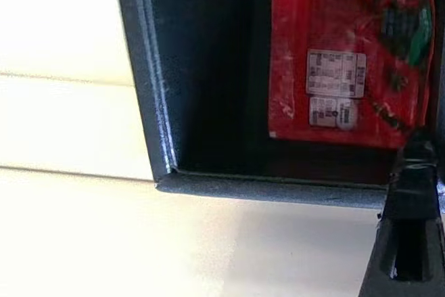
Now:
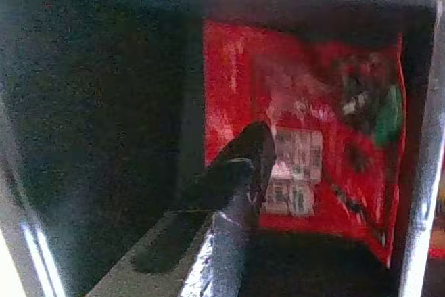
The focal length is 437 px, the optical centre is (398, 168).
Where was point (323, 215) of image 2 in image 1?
[365, 127]
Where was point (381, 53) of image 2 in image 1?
out of view
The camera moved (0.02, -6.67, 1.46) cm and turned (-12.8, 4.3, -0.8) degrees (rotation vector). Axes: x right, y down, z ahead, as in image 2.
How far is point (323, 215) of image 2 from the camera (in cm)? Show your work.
Match in image 1: (365, 127)
Lens distortion: small
Corrected for the turn = (365, 127) rotated by (12.8, -4.3, 0.8) degrees = (331, 23)
Disparity in y = 23 - 215 = -192 px
Pixels from centre = 23 - 168 = -145 px
Depth = (focal length * move down - pixels from centre * move ahead) / disparity = (437 * (-6.67) - (-145) * 1.46) / (-192) = (-2914.79 - (-211.7)) / (-192) = -2703.09 / (-192) = 14.1 cm
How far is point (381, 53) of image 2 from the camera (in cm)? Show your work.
Match in image 1: out of view, so can't triangulate
Estimated depth ~ 12.5 cm
